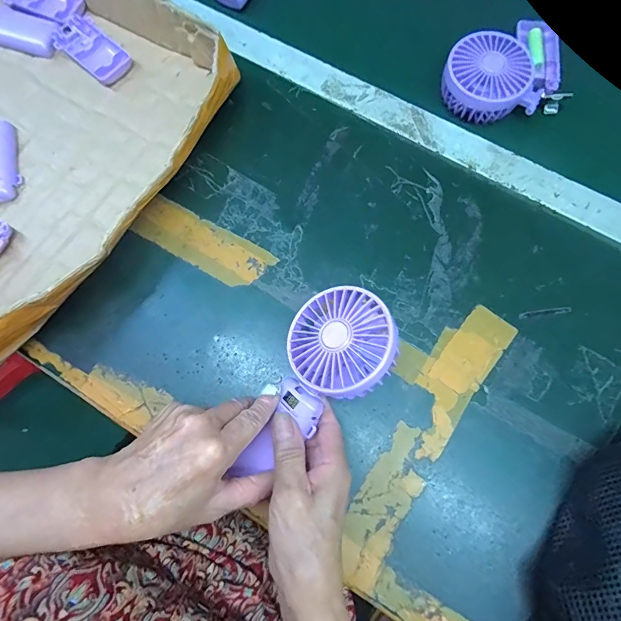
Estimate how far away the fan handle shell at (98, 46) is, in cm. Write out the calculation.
Edges: (63, 23), (121, 77)
Physical size ~ 9.1 cm
Size in pixels = sqrt((121 - 63)**2 + (77 - 23)**2) = 79 px
Focal length ~ 380 px
Depth = focal length * physical size / size in pixels = 380 * 9.1 / 79 = 43.8 cm
